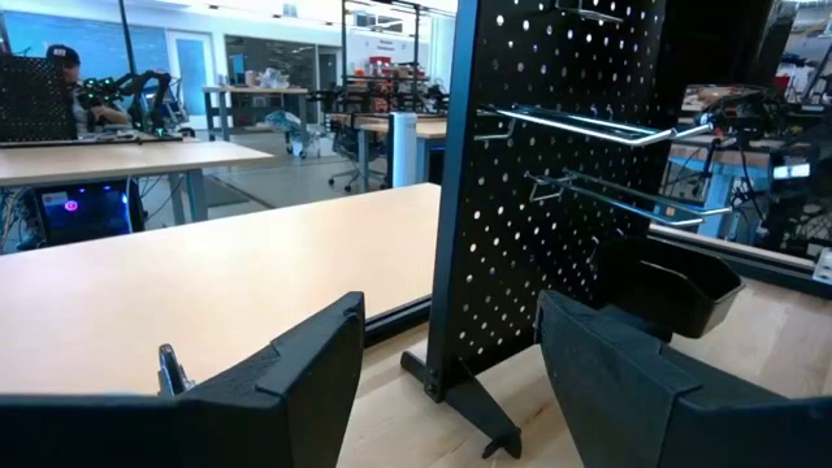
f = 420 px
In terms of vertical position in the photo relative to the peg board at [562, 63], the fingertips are further down.
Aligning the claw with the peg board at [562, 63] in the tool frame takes 9.3 centimeters right and 7.1 centimeters up.
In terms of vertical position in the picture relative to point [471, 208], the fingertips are further down.
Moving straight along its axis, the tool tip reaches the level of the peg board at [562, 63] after 23.4 centimeters.
